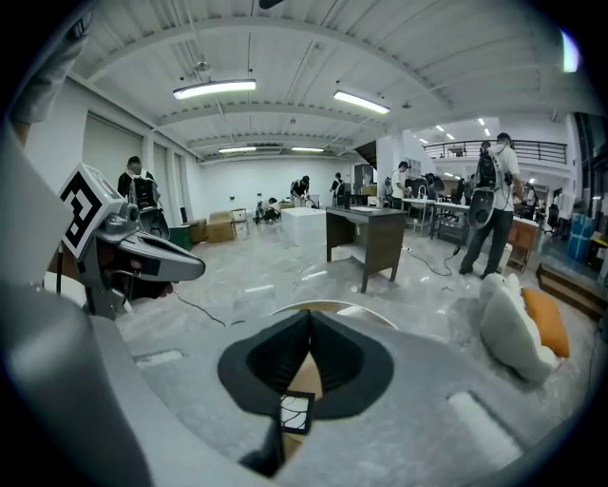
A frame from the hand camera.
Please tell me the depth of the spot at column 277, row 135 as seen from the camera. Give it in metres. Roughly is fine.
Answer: Around 3.99 metres.
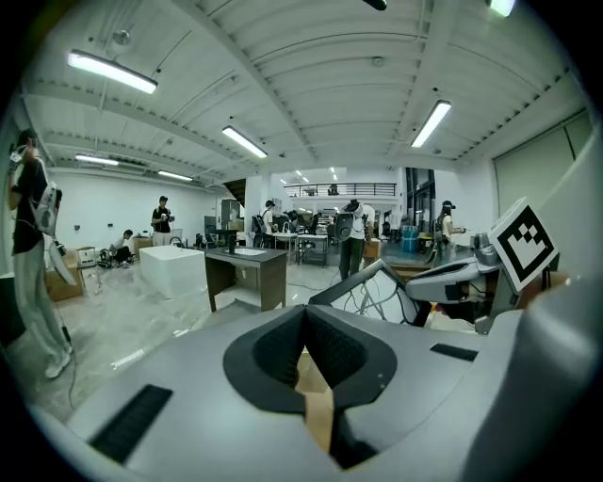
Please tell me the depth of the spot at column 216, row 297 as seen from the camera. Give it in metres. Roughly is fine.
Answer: Around 1.80 metres.
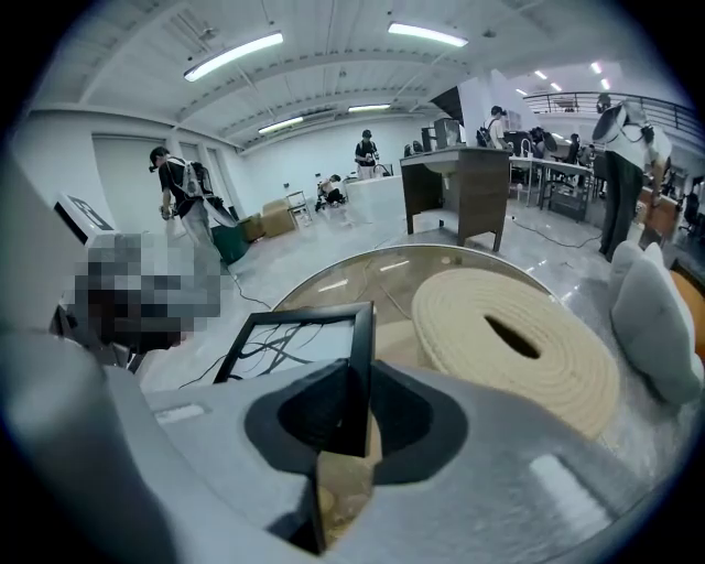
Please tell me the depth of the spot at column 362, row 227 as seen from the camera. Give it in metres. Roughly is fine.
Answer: Around 2.33 metres.
